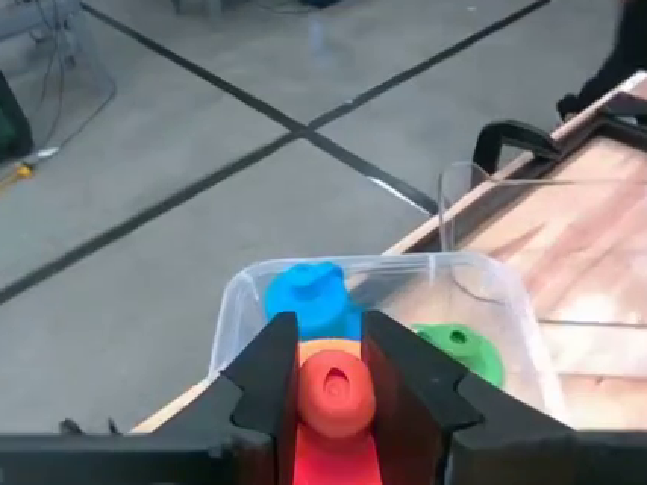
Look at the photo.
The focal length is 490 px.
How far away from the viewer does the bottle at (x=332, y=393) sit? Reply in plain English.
Approximately 0.3 feet.

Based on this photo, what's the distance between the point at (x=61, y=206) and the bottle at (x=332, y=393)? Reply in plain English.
Around 7.3 feet, point to point.

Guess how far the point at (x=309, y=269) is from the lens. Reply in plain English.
The depth is 0.9 feet.

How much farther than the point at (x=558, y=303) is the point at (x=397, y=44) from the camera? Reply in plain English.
7.8 feet farther.

